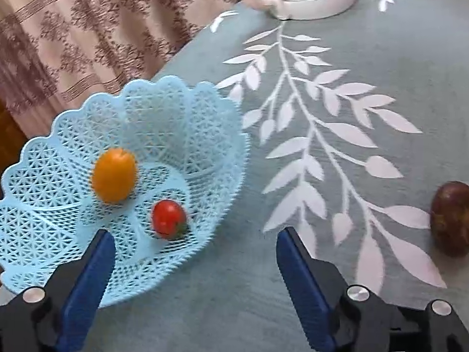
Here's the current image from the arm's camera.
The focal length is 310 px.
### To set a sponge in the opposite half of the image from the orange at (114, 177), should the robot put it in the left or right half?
right

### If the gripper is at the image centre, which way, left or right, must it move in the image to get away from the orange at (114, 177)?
right

